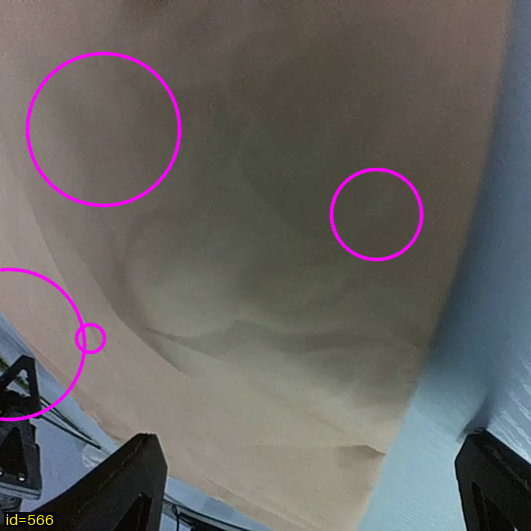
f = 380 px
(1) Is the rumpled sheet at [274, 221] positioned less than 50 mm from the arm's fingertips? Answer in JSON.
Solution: {"result": false}
